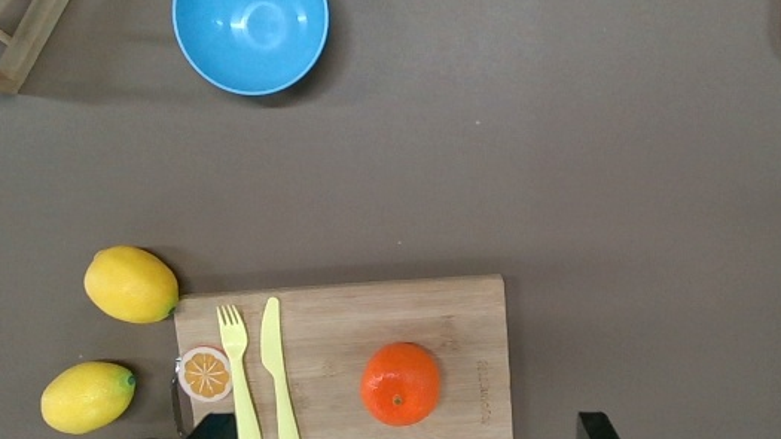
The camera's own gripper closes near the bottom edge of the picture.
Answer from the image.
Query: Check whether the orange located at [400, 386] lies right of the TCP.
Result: No.
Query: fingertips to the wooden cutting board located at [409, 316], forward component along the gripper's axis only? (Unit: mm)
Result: 399 mm.
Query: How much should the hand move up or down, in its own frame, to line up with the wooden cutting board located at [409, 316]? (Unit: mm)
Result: Down: 79 mm.
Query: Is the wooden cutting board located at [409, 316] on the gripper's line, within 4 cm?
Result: No.
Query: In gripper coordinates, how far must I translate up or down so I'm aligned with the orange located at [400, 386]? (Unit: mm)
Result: Down: 128 mm.
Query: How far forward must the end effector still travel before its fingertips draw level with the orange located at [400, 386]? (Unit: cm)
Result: 34.3 cm.
